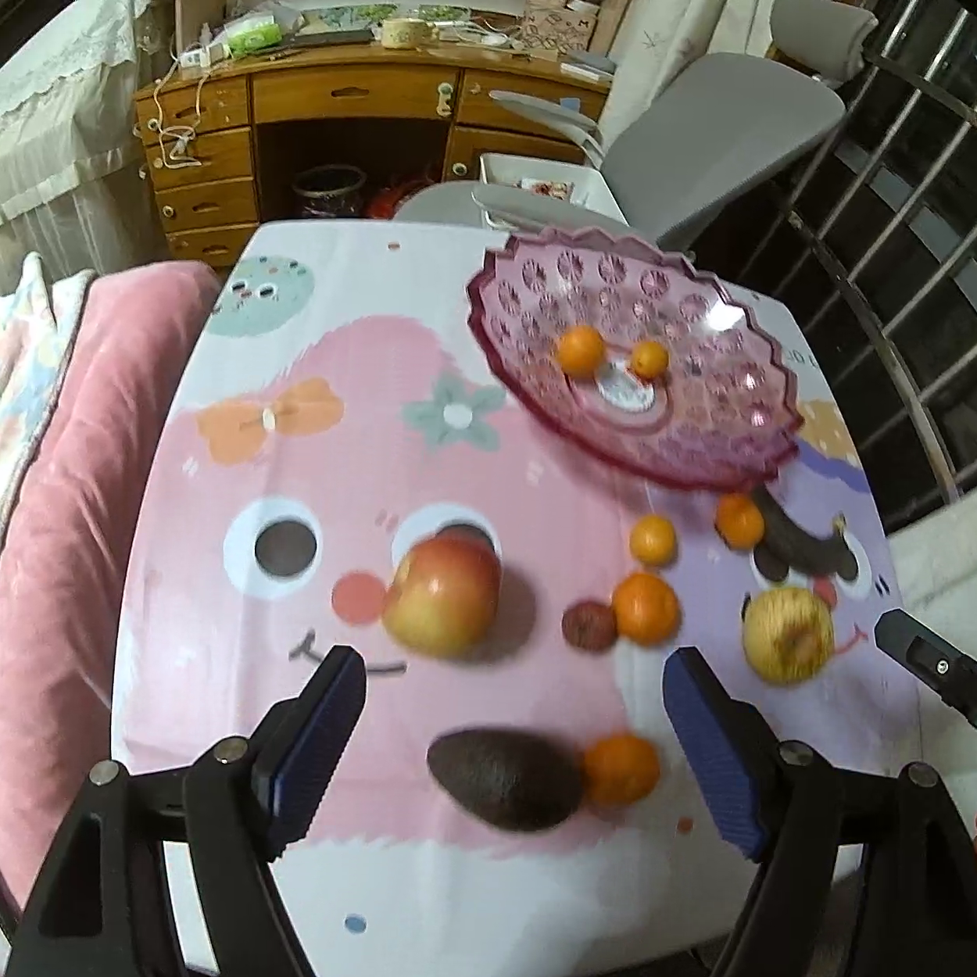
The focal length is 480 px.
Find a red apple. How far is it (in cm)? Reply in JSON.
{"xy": [443, 596], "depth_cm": 22.6}
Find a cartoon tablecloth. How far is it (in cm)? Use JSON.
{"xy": [371, 438], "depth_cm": 32.2}
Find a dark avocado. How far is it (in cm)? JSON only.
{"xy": [506, 778], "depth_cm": 20.9}
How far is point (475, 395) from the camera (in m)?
0.354
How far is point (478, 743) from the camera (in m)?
0.222
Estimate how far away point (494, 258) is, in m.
0.327
